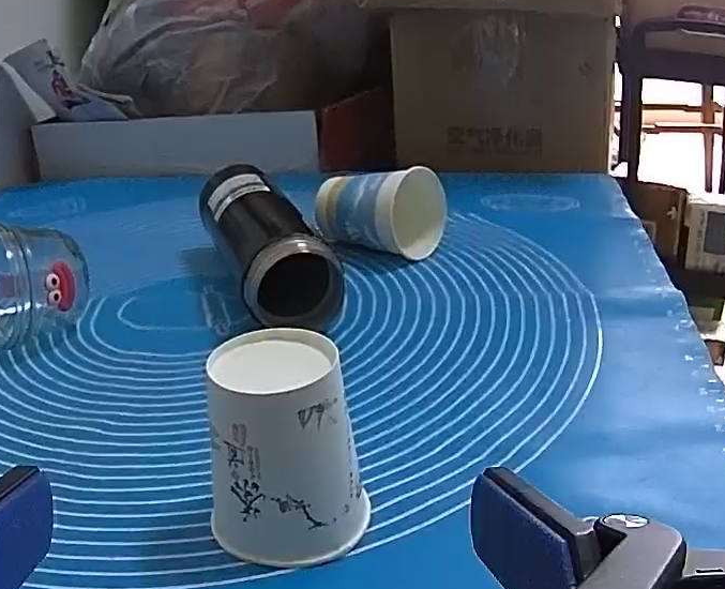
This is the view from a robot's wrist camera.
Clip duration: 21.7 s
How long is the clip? 21.7 seconds
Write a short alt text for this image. A robot gripper faces cups and containers on a blue mat marked with white rings.
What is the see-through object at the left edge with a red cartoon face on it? A clear jar
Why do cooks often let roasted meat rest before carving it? Resting helps the meat hold on to its juices when it is cut.
In this image, which is closer: the blue mat @ (x=169, y=401) or the blue-striped paper cup @ (x=381, y=209)? The blue mat is closer.
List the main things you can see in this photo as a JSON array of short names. ["upside-down paper cup", "paper cup on its side", "black cylindrical container", "clear jar", "blue mat", "cardboard box", "plastic bag", "gripper fingers"]
